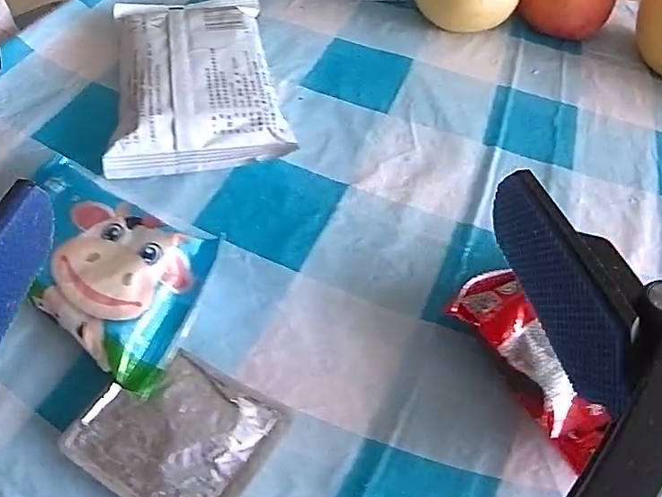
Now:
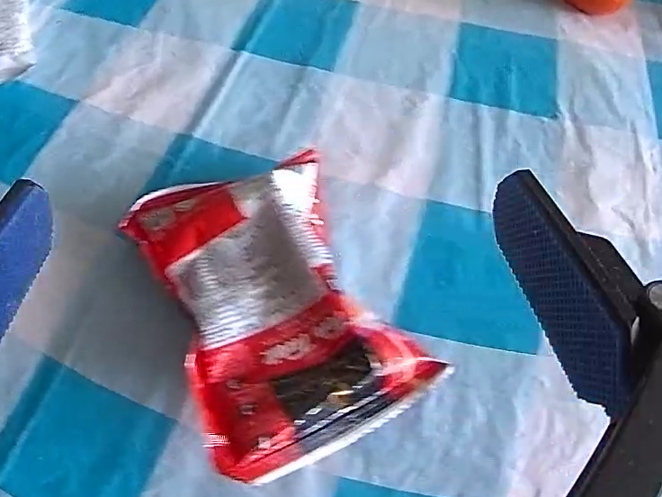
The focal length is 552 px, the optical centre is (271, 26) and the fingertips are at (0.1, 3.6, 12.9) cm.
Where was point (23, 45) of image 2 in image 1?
[280, 121]
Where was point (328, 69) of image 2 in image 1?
[569, 168]
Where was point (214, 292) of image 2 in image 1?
[547, 362]
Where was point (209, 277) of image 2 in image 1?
[539, 350]
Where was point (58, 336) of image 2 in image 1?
[379, 419]
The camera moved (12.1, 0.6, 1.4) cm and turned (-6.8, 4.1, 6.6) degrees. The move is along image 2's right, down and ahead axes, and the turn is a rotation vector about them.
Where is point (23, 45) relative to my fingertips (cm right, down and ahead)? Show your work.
Same point in image 1: (280, 121)
Lens distortion: too large to triangulate
Depth ≈ 27.4 cm
Right of the camera ≈ -13.3 cm
Down from the camera ≈ 1.0 cm
From the fingertips = (right, down, depth) - fingertips = (-13.3, 1.0, 27.4) - (0.1, 3.6, 12.9) = (-13.4, -2.6, 14.5) cm
Between the fingers? no
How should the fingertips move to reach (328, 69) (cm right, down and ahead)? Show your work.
Same point in image 1: (569, 168)
Lens distortion: too large to triangulate
Depth ≈ 26.5 cm
Right of the camera = (x - centre x) × depth / focal length = (328 - 271) × 26.5 / 552 = 2.7 cm
Down from the camera = (y - centre y) × depth / focal length = (69 - 26) × 26.5 / 552 = 2.1 cm
From the fingertips = (right, down, depth) - fingertips = (2.7, 2.1, 26.5) - (0.1, 3.6, 12.9) = (2.6, -1.5, 13.6) cm
Between the fingers? no
